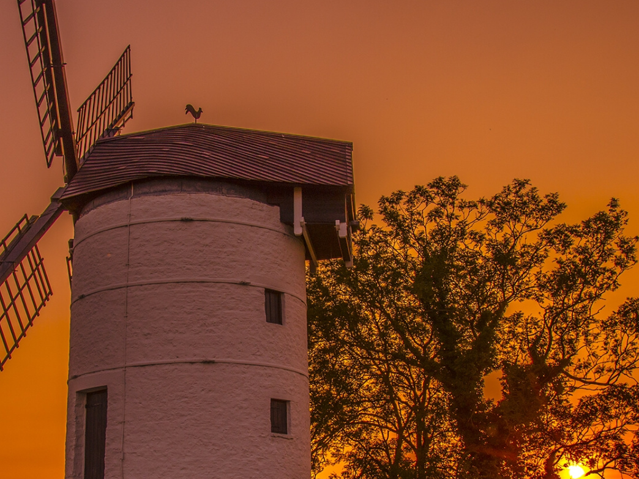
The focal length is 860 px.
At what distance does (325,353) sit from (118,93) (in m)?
11.3

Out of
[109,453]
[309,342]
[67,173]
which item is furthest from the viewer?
[309,342]

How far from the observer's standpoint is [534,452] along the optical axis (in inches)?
1094

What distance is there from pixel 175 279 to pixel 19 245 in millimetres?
5914

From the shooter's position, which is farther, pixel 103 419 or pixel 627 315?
pixel 627 315

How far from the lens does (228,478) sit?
59.9 ft

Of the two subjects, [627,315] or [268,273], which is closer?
[268,273]

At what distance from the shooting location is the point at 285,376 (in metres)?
20.1

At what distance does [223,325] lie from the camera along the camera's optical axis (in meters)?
19.3

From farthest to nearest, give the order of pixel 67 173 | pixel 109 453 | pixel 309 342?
pixel 309 342, pixel 67 173, pixel 109 453

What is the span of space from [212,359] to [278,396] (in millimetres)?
1865

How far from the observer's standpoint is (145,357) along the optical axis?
745 inches

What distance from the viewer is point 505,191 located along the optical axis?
3026 cm

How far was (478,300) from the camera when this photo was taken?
29.3m

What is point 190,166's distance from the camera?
2041cm

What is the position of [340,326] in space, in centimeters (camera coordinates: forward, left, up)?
(3013, -72, -307)

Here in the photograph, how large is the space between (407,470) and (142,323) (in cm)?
1259

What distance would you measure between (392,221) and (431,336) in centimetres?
435

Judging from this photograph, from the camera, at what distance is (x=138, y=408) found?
1861cm

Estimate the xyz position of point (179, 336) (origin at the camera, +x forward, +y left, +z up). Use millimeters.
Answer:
(19047, 3156, -2174)

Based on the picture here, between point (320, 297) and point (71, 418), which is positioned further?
point (320, 297)

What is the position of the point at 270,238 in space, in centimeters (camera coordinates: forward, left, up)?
(2082, 119, 1)

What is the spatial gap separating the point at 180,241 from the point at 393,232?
12.7m
